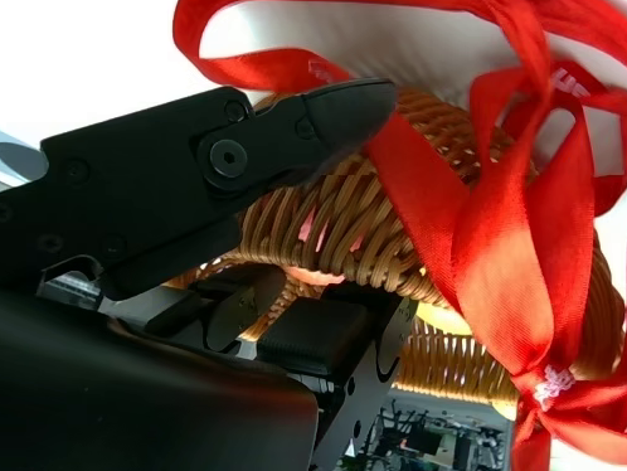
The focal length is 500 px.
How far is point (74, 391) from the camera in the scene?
0.208 feet

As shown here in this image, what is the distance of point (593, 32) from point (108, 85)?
0.22m

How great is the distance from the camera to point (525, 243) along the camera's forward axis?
0.11 m

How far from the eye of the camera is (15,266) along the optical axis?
0.230 feet

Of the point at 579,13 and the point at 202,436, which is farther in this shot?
the point at 579,13

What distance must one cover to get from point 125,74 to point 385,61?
13.1cm

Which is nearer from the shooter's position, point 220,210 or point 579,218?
point 220,210

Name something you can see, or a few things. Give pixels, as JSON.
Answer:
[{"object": "wicker wall", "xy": [348, 224]}]

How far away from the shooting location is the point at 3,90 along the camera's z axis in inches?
11.40

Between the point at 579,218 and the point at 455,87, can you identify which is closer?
the point at 579,218

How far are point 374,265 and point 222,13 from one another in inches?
4.69

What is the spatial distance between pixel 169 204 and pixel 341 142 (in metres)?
0.04

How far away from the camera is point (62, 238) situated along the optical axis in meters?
0.07

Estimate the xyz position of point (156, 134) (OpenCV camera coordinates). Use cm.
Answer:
(-2.5, -1.6, 8.0)

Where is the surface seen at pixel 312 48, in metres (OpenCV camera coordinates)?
(0.000, -0.076, 0.202)

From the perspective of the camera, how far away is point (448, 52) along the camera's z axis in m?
0.19

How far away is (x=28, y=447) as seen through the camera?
0.06 meters

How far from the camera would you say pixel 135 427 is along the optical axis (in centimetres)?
6.7
